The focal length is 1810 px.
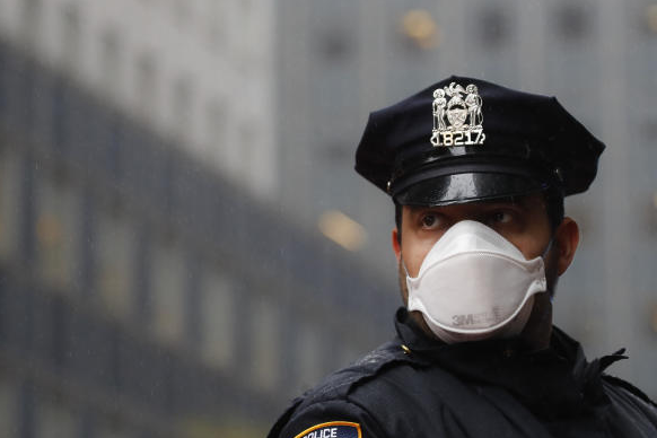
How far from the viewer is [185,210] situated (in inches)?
1246

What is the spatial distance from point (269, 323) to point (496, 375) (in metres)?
30.8

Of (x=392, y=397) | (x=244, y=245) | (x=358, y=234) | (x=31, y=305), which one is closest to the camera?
(x=392, y=397)

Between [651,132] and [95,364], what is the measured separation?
20632 mm

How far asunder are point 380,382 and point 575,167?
0.52 meters

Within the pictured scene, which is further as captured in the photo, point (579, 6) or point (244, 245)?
point (579, 6)

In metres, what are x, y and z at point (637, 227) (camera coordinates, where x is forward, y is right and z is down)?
(45.70, 7.82, 0.22)

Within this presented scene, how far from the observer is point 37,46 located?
28.0 metres

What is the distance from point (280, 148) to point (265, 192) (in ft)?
18.0

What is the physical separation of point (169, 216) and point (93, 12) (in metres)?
3.68

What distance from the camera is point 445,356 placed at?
265 cm

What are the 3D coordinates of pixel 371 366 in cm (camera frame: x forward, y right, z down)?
(261, 6, 21)

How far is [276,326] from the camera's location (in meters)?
33.6

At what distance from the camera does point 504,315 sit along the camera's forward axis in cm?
263

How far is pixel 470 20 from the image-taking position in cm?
4284

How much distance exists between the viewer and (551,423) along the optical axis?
8.81ft

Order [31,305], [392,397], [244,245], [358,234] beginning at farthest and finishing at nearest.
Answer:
[358,234]
[244,245]
[31,305]
[392,397]

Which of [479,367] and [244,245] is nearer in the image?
[479,367]

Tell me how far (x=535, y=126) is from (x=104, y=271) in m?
26.5

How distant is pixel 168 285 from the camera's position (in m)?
30.5

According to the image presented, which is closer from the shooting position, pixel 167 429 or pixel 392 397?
pixel 392 397

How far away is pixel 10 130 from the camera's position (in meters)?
26.7

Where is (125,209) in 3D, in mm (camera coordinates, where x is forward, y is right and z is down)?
(29755, -3320, -158)
